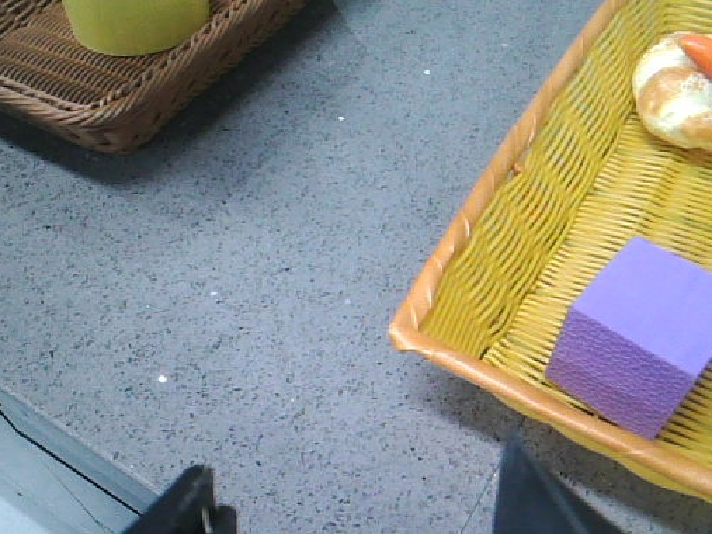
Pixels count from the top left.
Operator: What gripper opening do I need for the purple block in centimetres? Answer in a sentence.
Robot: The purple block is roughly 5.8cm across.
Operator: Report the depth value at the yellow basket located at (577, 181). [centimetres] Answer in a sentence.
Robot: The camera is separated from the yellow basket located at (577, 181) by 43.0cm.
